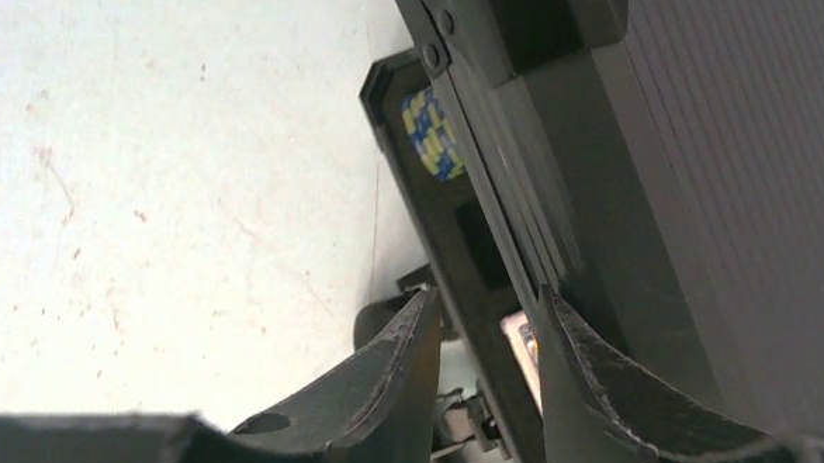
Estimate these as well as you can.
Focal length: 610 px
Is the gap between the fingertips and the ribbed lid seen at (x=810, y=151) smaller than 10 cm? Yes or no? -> No.
